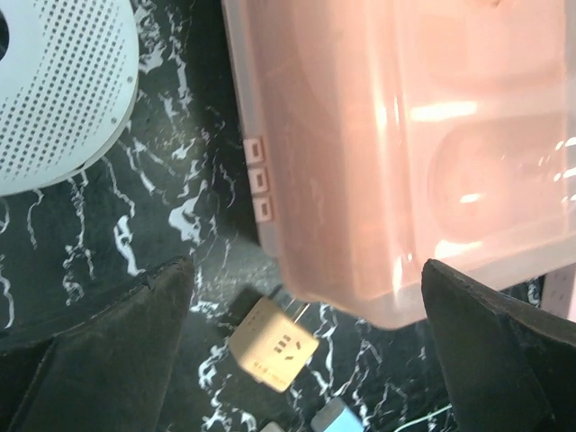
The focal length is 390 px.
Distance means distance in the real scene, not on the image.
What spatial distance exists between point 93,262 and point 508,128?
1.068 feet

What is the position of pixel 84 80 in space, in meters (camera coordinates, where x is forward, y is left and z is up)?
(0.265, 0.134, 0.090)

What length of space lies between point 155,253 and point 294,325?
0.140 meters

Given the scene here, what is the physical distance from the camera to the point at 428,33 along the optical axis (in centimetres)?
18.1

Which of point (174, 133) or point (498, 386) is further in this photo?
point (174, 133)

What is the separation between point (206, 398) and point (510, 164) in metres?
0.340

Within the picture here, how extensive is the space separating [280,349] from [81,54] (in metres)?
0.270

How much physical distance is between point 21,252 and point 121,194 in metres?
0.087

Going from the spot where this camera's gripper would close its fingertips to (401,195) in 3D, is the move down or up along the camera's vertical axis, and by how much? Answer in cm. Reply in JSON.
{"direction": "up", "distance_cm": 2.9}

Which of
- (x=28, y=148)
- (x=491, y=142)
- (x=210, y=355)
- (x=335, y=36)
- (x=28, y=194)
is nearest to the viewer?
(x=335, y=36)

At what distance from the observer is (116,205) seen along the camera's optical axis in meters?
0.338

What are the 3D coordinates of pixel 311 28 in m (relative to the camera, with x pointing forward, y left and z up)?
(0.185, -0.012, 0.090)

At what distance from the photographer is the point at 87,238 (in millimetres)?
333

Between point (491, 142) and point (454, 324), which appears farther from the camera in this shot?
point (491, 142)

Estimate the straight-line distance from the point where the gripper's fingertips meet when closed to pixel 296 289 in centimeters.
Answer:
12.3

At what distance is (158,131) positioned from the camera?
0.343 meters

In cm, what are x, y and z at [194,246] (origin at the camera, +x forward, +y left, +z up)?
(36.4, 8.5, -2.8)

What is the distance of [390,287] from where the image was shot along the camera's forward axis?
0.197 metres

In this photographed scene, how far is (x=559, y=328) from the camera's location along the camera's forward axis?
7.7cm

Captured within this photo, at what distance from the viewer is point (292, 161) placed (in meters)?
0.225

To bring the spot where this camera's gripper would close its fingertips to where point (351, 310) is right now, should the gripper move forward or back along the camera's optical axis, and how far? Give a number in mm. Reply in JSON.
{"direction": "forward", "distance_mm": 65}

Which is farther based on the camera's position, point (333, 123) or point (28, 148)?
point (28, 148)

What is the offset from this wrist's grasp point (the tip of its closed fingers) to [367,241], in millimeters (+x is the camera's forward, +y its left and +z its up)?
(44, -33, 6)

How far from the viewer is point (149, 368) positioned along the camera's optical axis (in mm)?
114

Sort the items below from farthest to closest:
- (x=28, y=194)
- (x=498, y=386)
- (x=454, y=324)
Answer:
(x=28, y=194) > (x=454, y=324) > (x=498, y=386)

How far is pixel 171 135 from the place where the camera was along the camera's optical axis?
34.7 cm

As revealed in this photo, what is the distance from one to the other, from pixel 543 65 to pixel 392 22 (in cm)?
10.2
